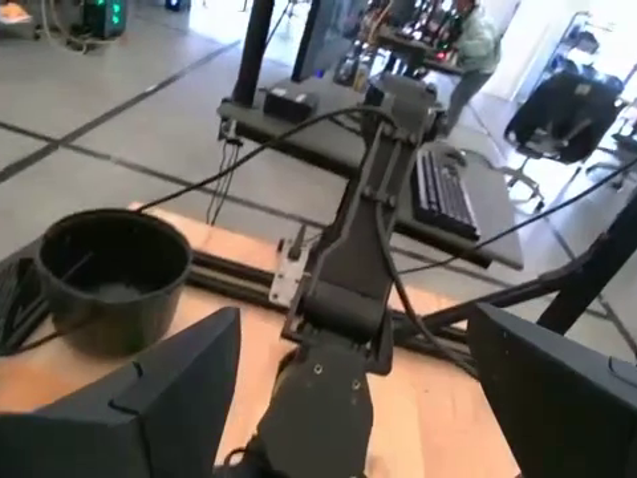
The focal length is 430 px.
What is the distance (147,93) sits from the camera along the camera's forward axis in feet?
11.61

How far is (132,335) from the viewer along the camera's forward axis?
51.2 centimetres

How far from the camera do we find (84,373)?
51.2cm

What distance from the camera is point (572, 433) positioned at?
0.07 m

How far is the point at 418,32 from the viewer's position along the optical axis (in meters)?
3.29

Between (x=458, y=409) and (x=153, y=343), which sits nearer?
(x=153, y=343)

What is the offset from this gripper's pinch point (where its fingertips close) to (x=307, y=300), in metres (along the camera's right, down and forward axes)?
(-0.017, 0.026, 0.210)

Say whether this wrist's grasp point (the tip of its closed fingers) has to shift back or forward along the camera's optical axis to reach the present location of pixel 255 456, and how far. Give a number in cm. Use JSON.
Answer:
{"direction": "forward", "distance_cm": 13.4}

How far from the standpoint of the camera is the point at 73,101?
3032mm

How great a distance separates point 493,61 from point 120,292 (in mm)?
3527

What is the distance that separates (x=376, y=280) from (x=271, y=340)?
36.2 cm

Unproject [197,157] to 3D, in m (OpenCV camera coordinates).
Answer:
(-0.821, -0.550, 2.896)

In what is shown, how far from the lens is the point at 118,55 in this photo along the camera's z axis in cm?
404.4

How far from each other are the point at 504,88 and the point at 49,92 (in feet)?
14.77

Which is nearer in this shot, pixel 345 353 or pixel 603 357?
pixel 603 357

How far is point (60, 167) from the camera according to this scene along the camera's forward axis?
235.7 cm

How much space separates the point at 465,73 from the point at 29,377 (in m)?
3.57

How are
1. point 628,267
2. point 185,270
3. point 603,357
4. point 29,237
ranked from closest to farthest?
point 603,357 → point 185,270 → point 29,237 → point 628,267

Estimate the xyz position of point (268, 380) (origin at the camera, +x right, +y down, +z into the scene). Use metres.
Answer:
(-0.069, 0.196, 0.593)

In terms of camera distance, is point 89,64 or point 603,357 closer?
point 603,357

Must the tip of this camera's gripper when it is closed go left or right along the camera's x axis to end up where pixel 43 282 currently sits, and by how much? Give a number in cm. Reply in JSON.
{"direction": "left", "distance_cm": 31.2}

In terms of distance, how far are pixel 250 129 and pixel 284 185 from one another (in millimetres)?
1903

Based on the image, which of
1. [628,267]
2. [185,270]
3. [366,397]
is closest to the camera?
[366,397]

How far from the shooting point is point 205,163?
285.9 centimetres

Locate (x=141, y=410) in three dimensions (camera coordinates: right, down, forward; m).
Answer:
(-0.025, 0.024, 0.059)

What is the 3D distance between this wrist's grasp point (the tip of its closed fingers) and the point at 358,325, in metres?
0.21

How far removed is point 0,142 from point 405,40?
2.73 metres
